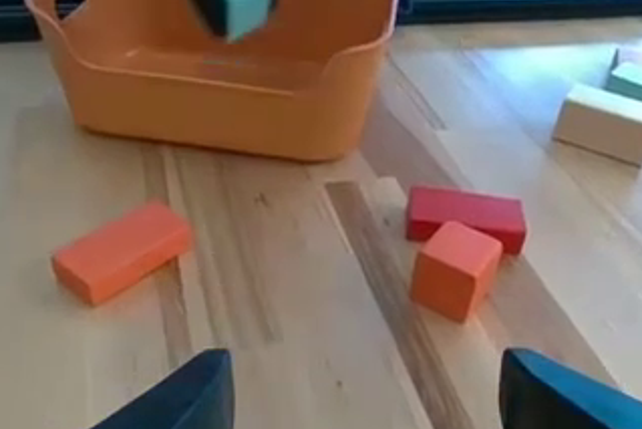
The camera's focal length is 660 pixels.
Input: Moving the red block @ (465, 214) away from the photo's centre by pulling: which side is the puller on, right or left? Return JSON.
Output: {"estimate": "right"}
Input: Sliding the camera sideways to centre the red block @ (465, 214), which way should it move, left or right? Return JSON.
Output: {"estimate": "right"}
